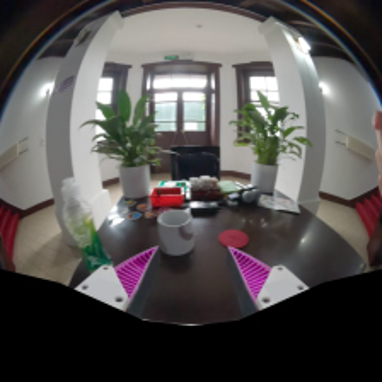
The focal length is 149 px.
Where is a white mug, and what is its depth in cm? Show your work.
Position in the image: (176, 232)
Endpoints: (159, 232), (193, 232)
Apparent size = 193 - 159 = 34 px
True size ≈ 8.3 cm
Distance = focal length * true size / apparent size = 149 * 8.3 / 34 = 36.4 cm
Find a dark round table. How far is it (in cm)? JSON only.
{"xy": [188, 282], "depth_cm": 27.6}
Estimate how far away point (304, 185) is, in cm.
114.2
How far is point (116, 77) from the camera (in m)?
2.489
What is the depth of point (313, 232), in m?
0.384
